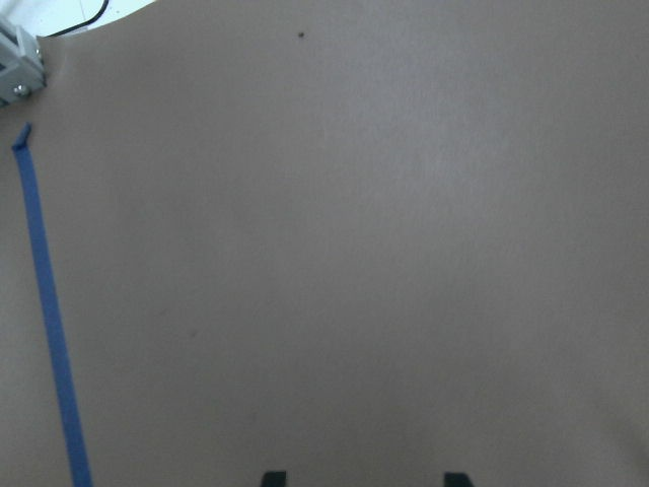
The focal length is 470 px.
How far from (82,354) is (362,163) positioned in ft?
0.58

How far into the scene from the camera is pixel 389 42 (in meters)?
0.26

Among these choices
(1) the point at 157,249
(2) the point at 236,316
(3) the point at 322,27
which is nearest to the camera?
(2) the point at 236,316

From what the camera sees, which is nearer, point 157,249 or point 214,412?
point 214,412

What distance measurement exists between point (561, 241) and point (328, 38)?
0.555ft

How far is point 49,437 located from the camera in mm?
234

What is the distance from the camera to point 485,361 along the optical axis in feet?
0.67

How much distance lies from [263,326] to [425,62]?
164mm

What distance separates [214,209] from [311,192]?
5.4 cm

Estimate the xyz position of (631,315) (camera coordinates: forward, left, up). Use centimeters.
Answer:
(19.8, -12.9, -3.1)

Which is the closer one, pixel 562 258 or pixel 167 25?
pixel 562 258

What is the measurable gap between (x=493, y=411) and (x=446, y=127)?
0.14m

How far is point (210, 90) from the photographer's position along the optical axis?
0.911ft

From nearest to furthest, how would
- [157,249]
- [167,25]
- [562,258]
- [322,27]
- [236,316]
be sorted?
1. [562,258]
2. [236,316]
3. [157,249]
4. [322,27]
5. [167,25]

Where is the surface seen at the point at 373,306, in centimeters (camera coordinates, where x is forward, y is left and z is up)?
(22.0, -2.2, -3.0)

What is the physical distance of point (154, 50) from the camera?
0.29 m

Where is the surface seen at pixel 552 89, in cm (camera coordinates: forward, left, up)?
(23.5, -11.3, 7.6)

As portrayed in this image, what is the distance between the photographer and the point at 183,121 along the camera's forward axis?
0.28 meters

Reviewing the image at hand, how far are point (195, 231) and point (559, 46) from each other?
0.698ft

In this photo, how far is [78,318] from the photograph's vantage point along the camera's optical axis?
249 millimetres

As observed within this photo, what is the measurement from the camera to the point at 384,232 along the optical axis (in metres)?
0.23

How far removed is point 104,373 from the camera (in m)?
0.24

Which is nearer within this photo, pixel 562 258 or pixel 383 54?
pixel 562 258
